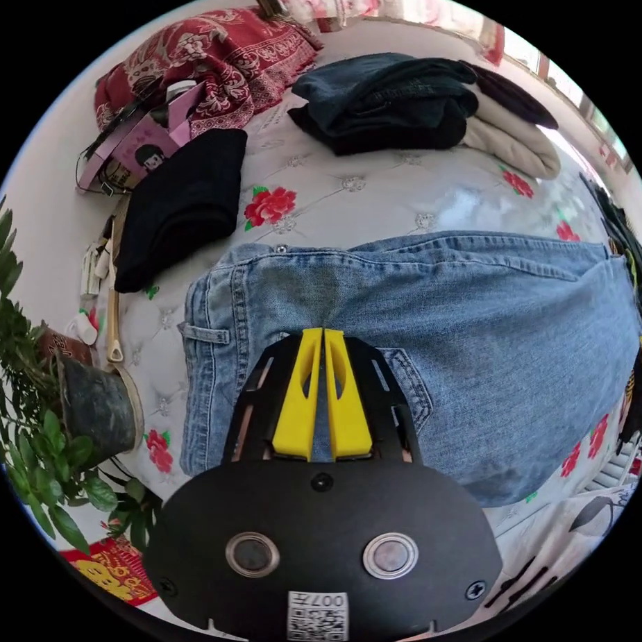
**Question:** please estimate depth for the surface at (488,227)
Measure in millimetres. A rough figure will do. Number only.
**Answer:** 184

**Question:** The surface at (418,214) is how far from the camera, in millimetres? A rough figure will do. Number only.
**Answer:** 205

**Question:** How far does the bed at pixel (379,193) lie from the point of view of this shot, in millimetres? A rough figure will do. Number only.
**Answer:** 219

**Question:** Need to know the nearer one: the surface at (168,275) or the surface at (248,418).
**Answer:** surface at (248,418)

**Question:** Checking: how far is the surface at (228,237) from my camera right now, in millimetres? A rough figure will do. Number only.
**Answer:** 243

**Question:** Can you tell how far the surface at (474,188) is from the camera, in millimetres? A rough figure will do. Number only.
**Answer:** 199

